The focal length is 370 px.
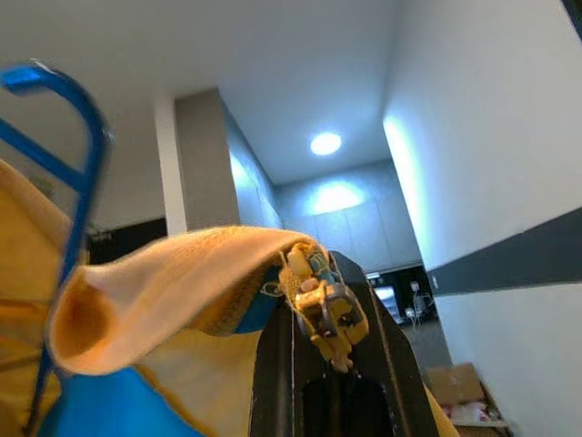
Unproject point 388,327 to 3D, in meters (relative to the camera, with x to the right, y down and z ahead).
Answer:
(0.020, 0.023, 0.075)

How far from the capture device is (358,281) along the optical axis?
0.085 meters

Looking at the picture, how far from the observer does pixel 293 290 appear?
0.077 metres

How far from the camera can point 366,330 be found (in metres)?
0.071

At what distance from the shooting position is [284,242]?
8.6cm

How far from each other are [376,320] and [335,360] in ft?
0.041

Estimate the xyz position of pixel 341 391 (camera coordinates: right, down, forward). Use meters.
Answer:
(0.010, 0.032, 0.067)

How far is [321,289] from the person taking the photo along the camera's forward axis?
74 mm

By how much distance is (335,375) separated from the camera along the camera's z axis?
0.224ft

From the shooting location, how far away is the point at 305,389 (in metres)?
0.067

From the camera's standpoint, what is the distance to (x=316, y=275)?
7.7 centimetres
